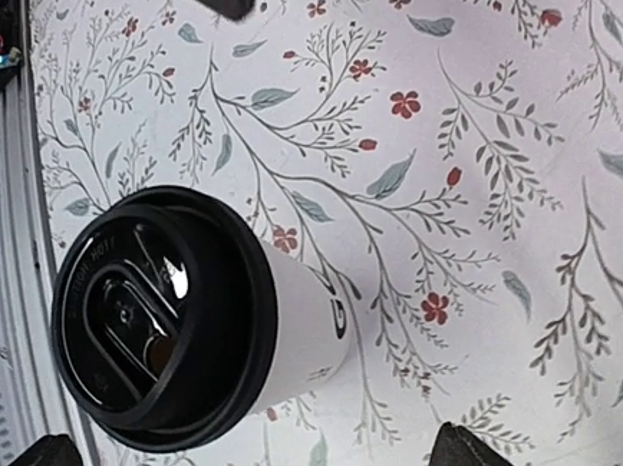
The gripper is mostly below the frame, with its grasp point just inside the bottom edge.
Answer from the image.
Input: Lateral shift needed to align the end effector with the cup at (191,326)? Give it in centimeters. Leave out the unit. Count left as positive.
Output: +1.5
